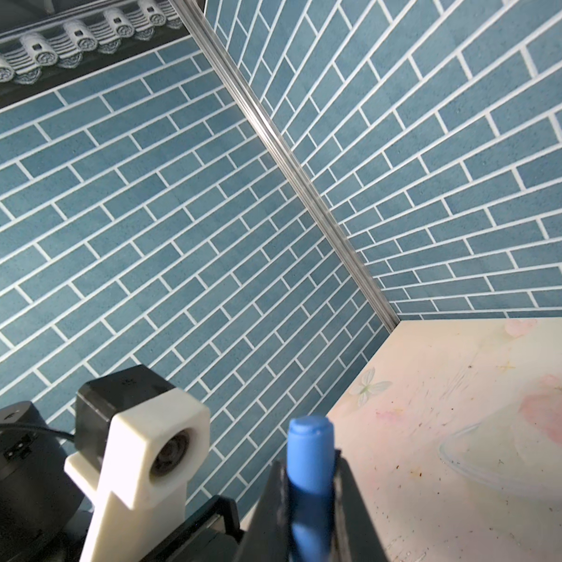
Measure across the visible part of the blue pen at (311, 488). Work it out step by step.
True size ≈ 1.1 cm
Endpoints: (290, 488), (332, 488)
Size in the image = 332 − 290 = 42 px
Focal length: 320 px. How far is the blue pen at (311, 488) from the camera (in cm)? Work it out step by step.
Depth = focal length × true size / size in the image = 320 × 1.1 / 42 = 8.4 cm
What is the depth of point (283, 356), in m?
0.76
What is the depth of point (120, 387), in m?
0.13
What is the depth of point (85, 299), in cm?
59.0
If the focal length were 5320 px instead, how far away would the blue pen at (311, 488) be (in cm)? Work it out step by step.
Depth = focal length × true size / size in the image = 5320 × 1.1 / 42 = 139.3 cm
